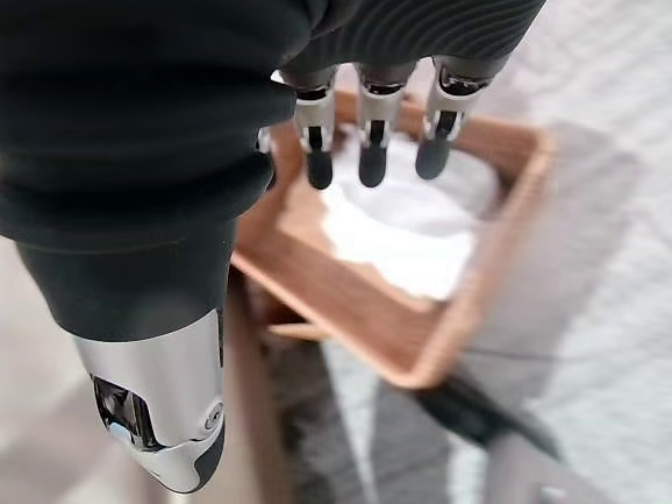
Query: In terms of depth, which comes first from the camera: pixel (168,345) or pixel (391,405)? Answer in a sentence.
Result: Pixel (168,345) is closer.
Query: When you look at this picture and think about how far things are from the camera, which would you say is nearer, pixel (276,217) or pixel (285,48)? Tell me briefly.
Result: pixel (285,48)
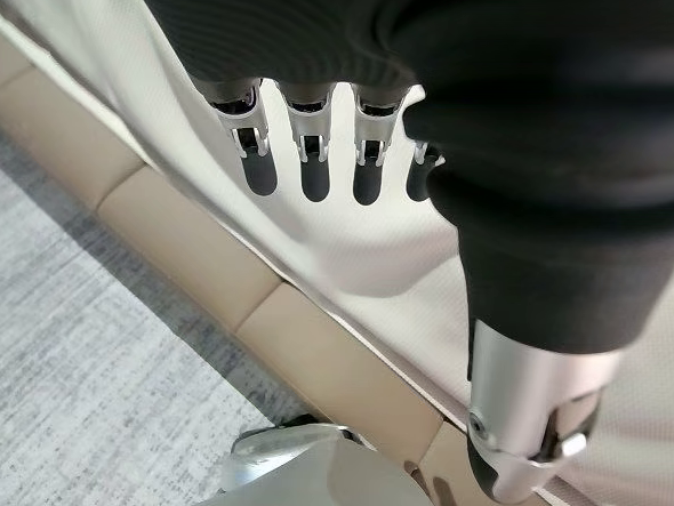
Query: In terms of depth, which comes first from the camera: pixel (115,130) or pixel (323,271)? Answer in a sentence.
Result: Pixel (323,271) is closer.
Query: When you look at this picture and think about how far things are from the camera, which would you say is nearer, pixel (476,448) or pixel (312,154)? Tell me briefly.
Result: pixel (476,448)
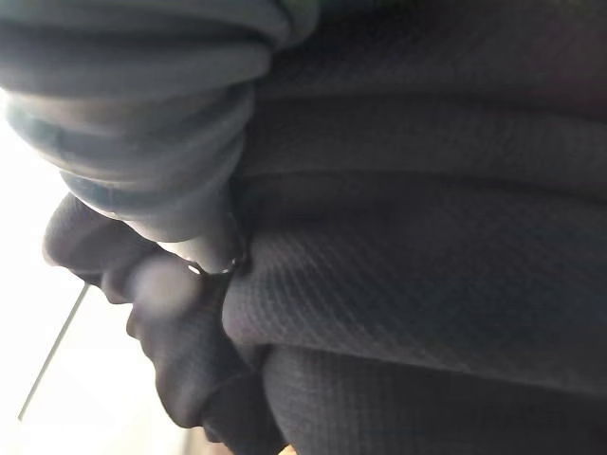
Query: When you look at this picture and think about how far things are from the camera, which would you say is nearer, pixel (549,349) or pixel (104,117)? Tell me briefly.
Result: pixel (104,117)
